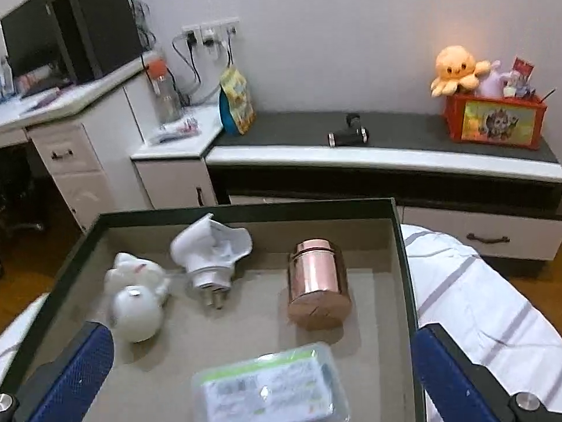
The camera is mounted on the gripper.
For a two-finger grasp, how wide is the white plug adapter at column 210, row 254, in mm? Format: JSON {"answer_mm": 58}
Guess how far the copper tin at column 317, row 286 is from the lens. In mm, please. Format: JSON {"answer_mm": 235}
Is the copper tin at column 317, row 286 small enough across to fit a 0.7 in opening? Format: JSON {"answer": false}
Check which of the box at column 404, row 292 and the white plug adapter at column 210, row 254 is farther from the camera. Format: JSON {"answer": "white plug adapter"}
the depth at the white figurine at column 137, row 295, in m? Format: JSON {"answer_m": 0.257}
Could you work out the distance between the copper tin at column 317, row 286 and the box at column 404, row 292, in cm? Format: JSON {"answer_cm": 5.8}
